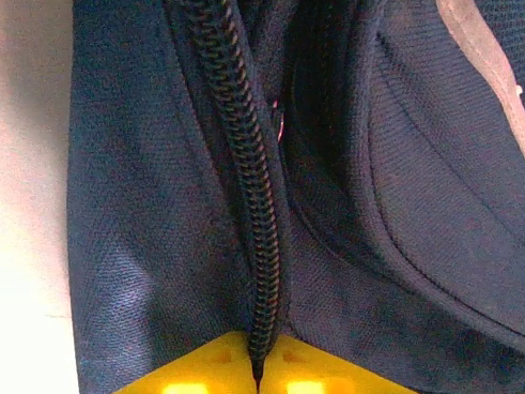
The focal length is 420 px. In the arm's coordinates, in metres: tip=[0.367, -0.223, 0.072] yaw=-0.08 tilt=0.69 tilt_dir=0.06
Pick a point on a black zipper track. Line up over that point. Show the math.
Black zipper track: pixel (247, 158)
Spot straight below the gripper: (227, 330)
Gap right in the picture ≈ -0.001 m
Gap up in the picture ≈ 0.045 m
Picture right, in the arm's axes = (cos(yaw), sin(yaw)) = (cos(-0.08), sin(-0.08)) = (0.997, -0.080)
Picture up, in the arm's axes = (-sin(yaw), cos(yaw)) = (0.080, 0.997)
Move = gap right × picture right + gap up × picture up = -0.001 × (0.997, -0.080) + 0.045 × (0.080, 0.997) = (0.003, 0.045) m
New position = tip + move = (0.367, -0.223) + (0.003, 0.045) = (0.370, -0.178) m
Length of the move = √(0.003² + 0.045²) = 0.045 m
Lined up before the move (within 0.02 m)? 0.045 ≥ 0.02, so no
